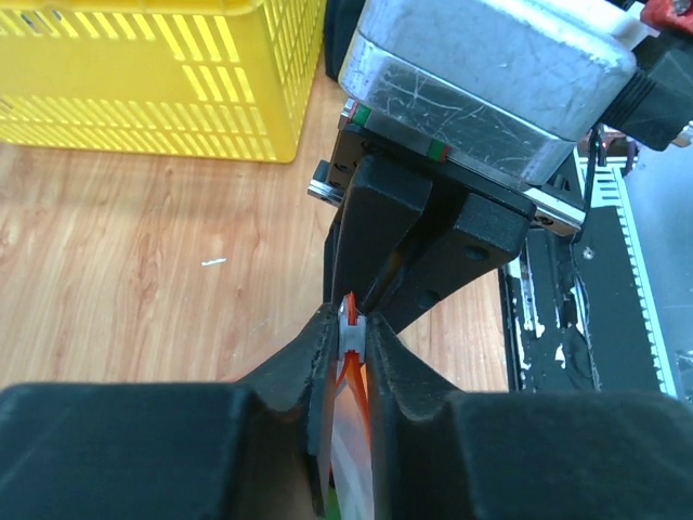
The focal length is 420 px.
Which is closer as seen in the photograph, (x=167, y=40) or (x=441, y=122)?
(x=441, y=122)

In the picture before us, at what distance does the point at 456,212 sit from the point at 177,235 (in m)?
0.41

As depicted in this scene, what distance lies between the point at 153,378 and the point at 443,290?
355 mm

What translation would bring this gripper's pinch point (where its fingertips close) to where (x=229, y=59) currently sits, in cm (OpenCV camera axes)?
(-9.5, -17.6, 17.4)

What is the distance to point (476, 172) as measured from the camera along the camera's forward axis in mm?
123

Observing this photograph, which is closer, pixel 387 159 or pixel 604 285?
pixel 387 159

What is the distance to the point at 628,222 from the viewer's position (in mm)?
423

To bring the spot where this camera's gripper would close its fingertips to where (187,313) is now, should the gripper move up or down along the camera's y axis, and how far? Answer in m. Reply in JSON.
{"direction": "down", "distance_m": 0.032}

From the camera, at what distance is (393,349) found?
0.10m

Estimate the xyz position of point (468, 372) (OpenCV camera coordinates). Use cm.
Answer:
(10.5, 9.9, 38.5)

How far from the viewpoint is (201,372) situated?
1.327ft

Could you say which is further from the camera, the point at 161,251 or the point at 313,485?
the point at 161,251

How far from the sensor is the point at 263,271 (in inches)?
17.28

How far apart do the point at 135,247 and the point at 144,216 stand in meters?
0.04

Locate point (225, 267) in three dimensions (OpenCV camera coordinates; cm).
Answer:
(-13.4, 0.3, 44.4)

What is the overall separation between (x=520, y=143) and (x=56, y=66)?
0.41 m

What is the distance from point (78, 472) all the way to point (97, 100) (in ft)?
1.52

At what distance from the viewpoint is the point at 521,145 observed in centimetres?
10.8

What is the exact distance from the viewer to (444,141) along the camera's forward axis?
0.11 metres

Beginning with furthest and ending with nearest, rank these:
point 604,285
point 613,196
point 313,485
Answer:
1. point 613,196
2. point 604,285
3. point 313,485

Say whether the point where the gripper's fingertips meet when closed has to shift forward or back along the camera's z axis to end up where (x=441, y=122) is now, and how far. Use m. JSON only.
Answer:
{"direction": "back", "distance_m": 0.040}

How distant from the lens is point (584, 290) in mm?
400

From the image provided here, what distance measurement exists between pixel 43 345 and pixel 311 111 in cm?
38.7

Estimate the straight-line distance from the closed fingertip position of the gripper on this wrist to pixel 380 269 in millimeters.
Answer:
20

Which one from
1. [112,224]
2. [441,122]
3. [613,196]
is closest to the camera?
[441,122]

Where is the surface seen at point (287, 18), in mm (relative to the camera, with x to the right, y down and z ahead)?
(-57, -211, 362)

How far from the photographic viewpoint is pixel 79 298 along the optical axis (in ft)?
1.46
